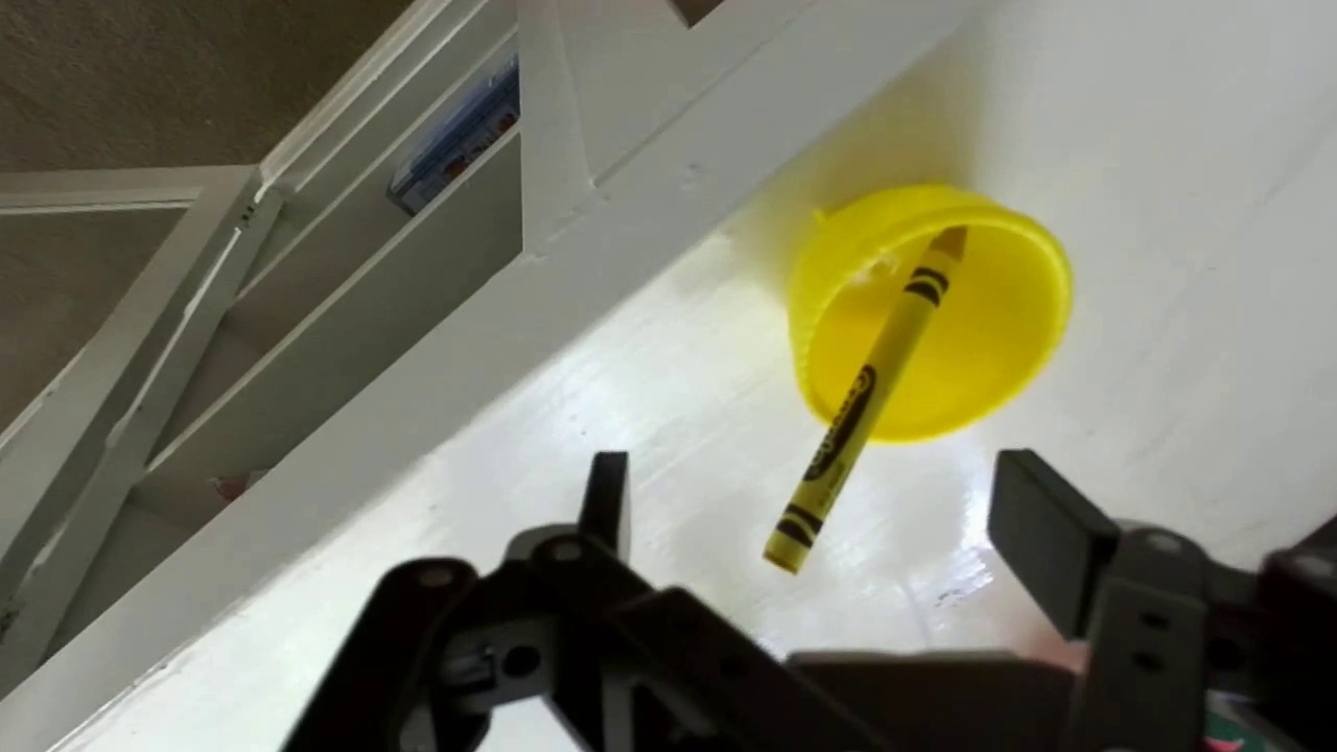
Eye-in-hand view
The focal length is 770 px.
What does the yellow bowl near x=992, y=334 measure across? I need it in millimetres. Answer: Approx. 57 millimetres
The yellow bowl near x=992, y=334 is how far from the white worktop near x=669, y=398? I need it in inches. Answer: Approx. 3.2 inches
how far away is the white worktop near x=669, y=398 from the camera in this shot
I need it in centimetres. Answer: Approx. 20.3 centimetres
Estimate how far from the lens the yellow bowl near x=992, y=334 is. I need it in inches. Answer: Approx. 6.8 inches
